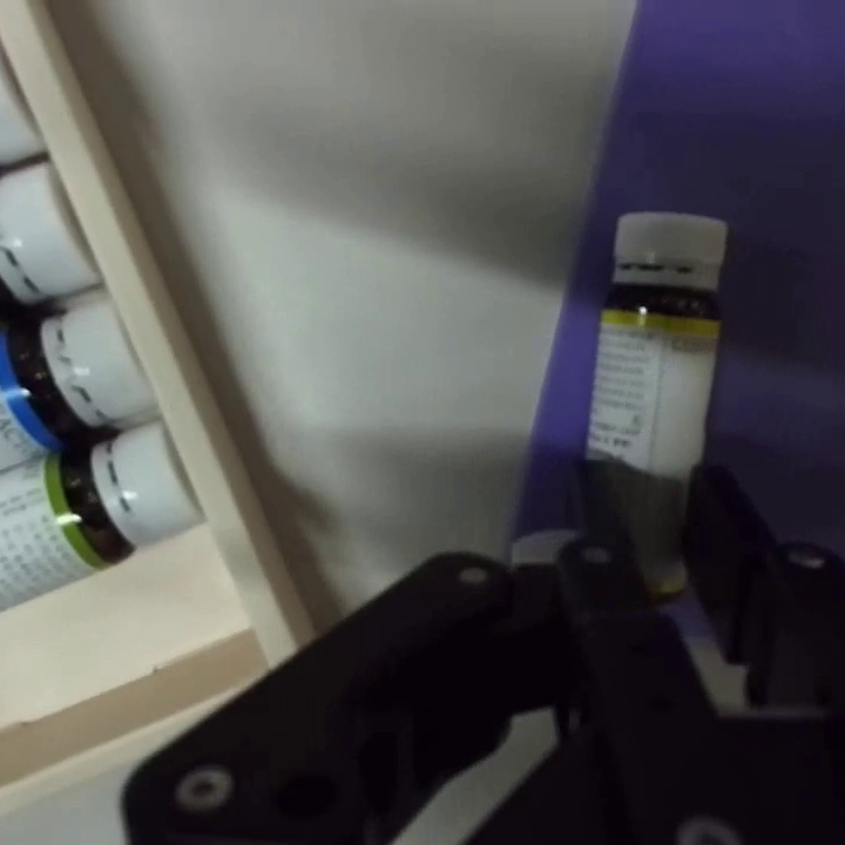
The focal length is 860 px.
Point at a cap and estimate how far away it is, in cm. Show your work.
Location: (142, 485)
Endpoints: (119, 434), (164, 539)
Size in the image = sqrt((164 - 119)**2 + (539 - 434)**2) = 114 px
Physical size ~ 2.1 cm
Distance = focal length * physical size / size in the image = 860 * 2.1 / 114 = 15.8 cm
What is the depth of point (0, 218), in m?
0.144
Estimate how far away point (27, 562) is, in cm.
15.1
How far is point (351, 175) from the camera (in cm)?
17.6
